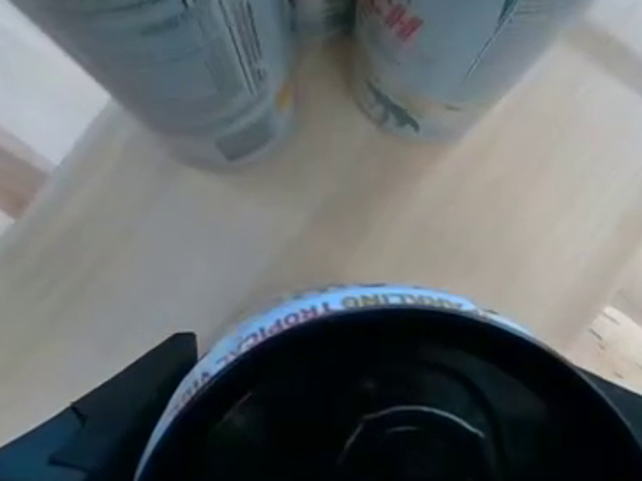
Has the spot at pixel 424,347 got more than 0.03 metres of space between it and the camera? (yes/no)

Yes

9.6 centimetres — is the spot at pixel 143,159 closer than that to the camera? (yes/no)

No

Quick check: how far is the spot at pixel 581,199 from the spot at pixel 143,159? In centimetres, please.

16.6 centimetres

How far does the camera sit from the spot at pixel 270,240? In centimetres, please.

21.5 centimetres

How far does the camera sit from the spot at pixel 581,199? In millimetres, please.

217 millimetres

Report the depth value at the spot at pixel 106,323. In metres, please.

0.212 metres

